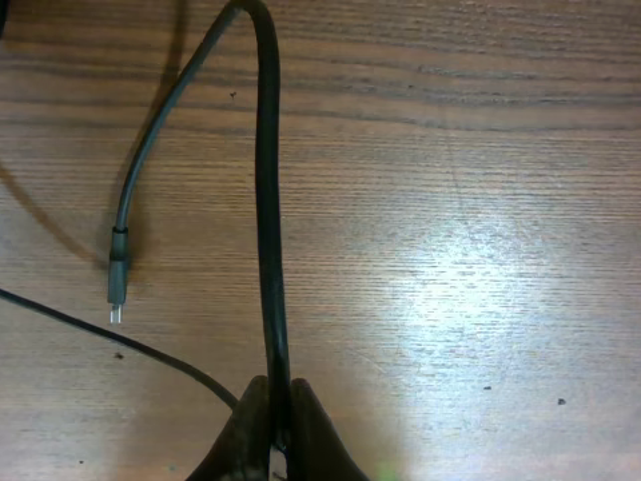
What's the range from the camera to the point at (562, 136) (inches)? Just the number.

7.4

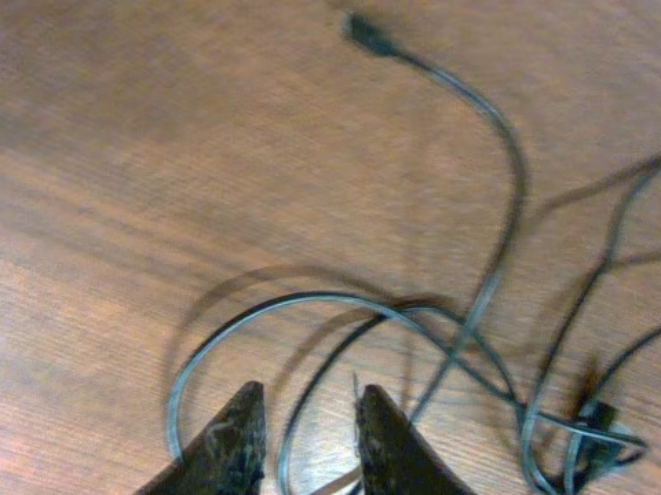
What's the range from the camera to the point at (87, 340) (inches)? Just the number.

6.1

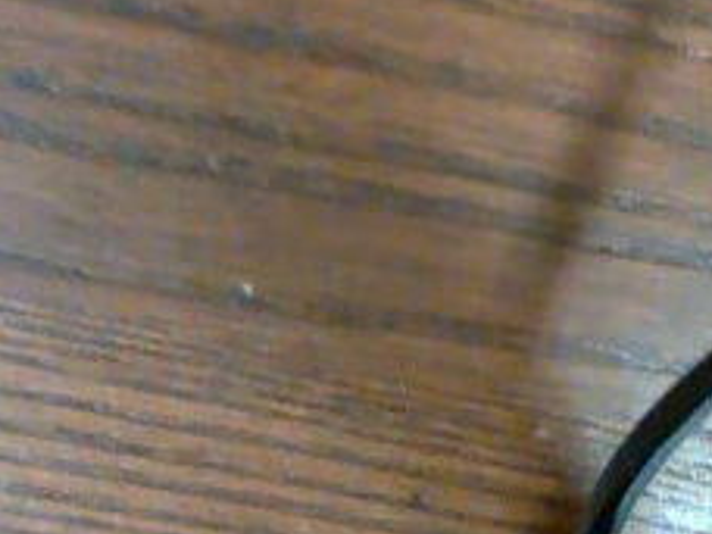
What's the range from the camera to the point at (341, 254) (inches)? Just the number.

3.4

